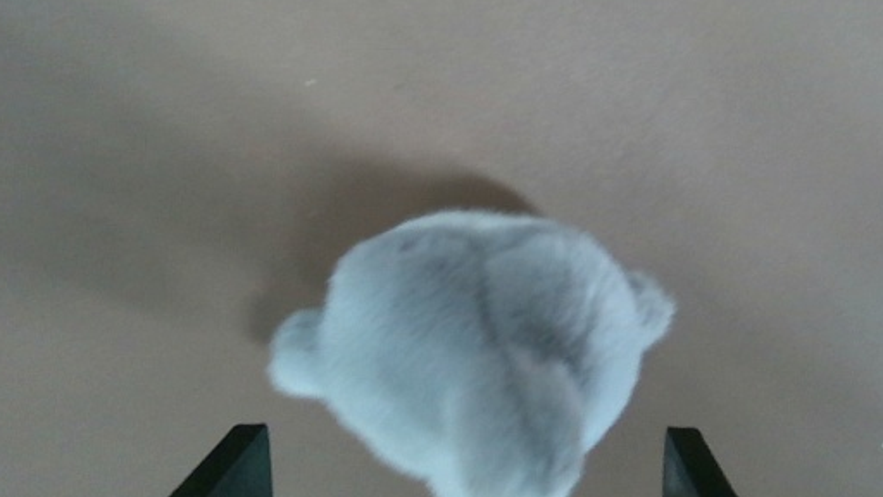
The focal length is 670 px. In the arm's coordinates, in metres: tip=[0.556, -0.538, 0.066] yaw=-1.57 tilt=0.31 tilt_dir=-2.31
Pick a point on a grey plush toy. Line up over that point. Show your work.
Grey plush toy: pixel (478, 363)
Spot straight below the gripper: (467, 465)
Error right in the image: about 0.003 m
Error up in the image: about 0.029 m
Image right, in the arm's axes = (cos(yaw), sin(yaw)) = (cos(-1.57), sin(-1.57)) = (0.001, -1.000)
Image up, in the arm's axes = (-sin(yaw), cos(yaw)) = (1.000, 0.001)
Move = error right * image right + error up * image up = 0.003 * (0.001, -1.000) + 0.029 * (1.000, 0.001) = (0.029, -0.003) m
New position = tip + move = (0.556, -0.538) + (0.029, -0.003) = (0.585, -0.541) m
Length of the move = sqrt(0.029^2 + (-0.003)^2) = 0.029 m
Already lined up (within 0.02 m)? 0.029 >= 0.02, so no
